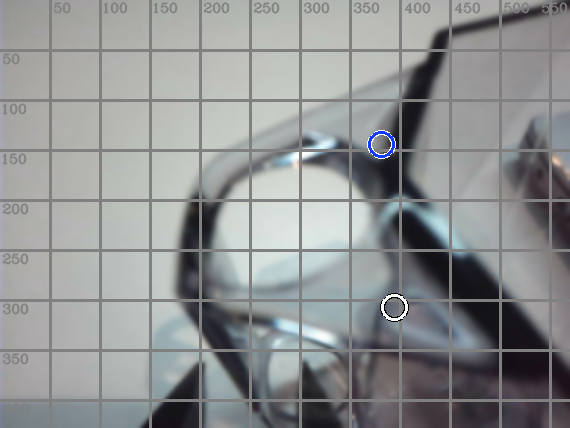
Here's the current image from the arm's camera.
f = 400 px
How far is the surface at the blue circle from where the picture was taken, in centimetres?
approximately 19.5 centimeters
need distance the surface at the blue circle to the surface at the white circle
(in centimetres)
approximately 8.3 centimeters
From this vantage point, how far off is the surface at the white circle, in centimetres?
approximately 14.6 centimeters
